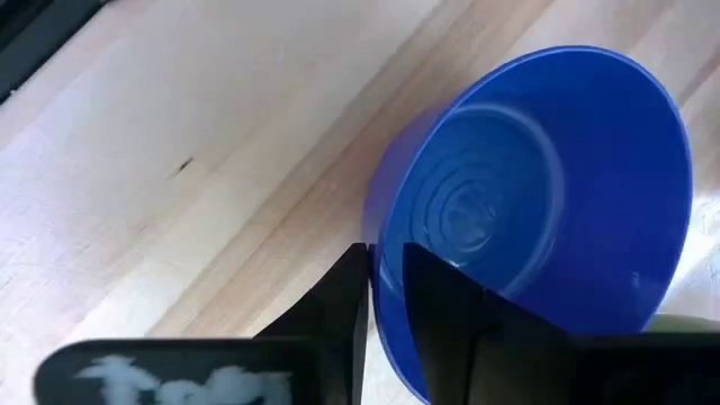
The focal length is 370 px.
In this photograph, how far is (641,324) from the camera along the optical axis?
0.409 ft

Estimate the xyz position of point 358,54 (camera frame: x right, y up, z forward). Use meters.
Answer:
(0.000, 0.050, 0.123)

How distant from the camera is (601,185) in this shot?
138mm

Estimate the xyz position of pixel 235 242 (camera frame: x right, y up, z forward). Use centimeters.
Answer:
(-4.2, -1.3, 12.5)

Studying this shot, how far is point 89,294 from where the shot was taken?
0.373 feet

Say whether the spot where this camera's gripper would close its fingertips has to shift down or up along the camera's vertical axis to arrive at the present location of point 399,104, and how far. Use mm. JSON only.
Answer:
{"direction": "up", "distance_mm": 54}

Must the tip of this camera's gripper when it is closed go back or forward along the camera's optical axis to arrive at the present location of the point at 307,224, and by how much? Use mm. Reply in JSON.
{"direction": "forward", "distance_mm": 22}

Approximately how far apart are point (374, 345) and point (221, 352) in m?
0.130

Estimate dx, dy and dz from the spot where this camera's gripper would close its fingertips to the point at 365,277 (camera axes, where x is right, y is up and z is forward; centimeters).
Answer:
(-0.9, 0.2, -2.5)

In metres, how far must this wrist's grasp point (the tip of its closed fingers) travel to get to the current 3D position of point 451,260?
0.048

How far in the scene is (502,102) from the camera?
0.433ft

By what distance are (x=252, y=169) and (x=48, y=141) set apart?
2.19 inches

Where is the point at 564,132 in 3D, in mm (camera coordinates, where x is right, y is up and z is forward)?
(77, 27, 137)

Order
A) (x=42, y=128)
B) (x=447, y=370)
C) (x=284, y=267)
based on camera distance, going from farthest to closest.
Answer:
(x=284, y=267), (x=42, y=128), (x=447, y=370)

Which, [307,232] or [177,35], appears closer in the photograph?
[177,35]

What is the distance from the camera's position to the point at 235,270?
12.7 cm

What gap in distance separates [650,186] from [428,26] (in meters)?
0.096

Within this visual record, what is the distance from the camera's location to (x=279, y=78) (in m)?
0.117

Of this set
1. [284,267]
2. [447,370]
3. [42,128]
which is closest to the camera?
[447,370]

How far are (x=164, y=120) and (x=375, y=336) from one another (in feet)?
0.369

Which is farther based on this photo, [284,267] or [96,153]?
[284,267]

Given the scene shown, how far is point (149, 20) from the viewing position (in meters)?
0.102

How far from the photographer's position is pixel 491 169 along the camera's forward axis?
143 millimetres

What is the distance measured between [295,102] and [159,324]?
88 mm

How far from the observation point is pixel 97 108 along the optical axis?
0.103m

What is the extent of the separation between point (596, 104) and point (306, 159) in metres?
0.099

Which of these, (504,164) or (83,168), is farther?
(504,164)
